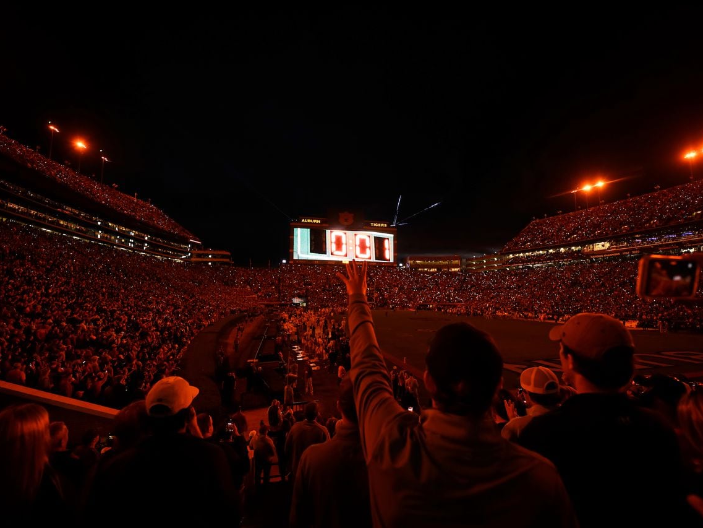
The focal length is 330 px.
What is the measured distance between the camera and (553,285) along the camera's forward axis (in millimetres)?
54463

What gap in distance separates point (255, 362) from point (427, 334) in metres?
17.0

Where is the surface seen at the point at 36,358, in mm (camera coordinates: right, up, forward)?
(-8669, -2592, 8993)

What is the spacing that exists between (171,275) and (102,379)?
1657 inches

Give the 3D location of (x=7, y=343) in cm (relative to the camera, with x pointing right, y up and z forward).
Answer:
(-1023, -235, 970)

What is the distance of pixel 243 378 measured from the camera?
46.5ft

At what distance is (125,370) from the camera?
389 inches

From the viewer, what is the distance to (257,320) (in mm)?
32901

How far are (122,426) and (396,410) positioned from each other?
2.29 meters

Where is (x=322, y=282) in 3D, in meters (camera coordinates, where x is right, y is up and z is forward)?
(-6.23, -4.01, 69.89)

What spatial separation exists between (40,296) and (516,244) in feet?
278

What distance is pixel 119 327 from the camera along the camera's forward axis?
15492mm

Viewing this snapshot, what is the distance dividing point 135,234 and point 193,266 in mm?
12665

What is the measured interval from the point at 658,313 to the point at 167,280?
56.1 metres

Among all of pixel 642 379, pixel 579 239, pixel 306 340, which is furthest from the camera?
pixel 579 239

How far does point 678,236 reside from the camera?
46.8 metres

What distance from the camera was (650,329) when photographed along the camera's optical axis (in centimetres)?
3003

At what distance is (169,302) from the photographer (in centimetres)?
2844

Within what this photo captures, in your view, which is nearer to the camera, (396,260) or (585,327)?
(585,327)

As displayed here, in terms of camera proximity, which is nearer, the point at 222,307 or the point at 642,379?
the point at 642,379

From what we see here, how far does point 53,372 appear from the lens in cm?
878

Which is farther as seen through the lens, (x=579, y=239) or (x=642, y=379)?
(x=579, y=239)

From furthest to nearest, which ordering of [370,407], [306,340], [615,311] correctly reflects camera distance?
1. [615,311]
2. [306,340]
3. [370,407]
